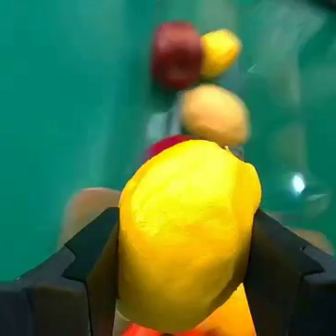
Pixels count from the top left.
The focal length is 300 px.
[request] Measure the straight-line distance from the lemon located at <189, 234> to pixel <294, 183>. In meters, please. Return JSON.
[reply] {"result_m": 0.367}
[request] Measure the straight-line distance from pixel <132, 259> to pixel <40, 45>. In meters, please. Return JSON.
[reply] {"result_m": 0.317}
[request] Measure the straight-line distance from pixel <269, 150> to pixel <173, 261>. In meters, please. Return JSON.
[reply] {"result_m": 0.357}
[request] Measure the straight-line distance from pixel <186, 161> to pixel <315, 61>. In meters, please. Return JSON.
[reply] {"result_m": 0.507}
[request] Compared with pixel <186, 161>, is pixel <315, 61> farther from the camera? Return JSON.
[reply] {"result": true}
